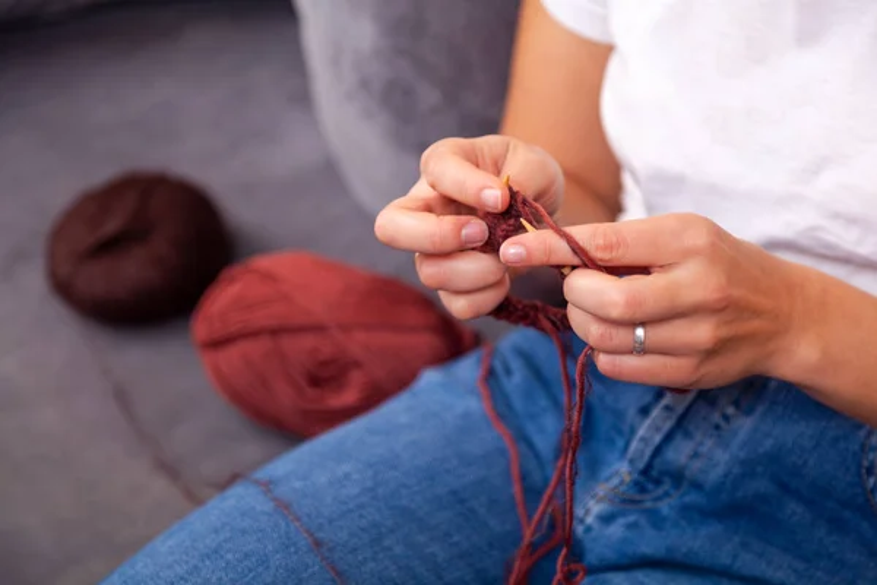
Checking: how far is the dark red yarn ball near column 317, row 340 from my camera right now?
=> 68.9 centimeters, roughly.
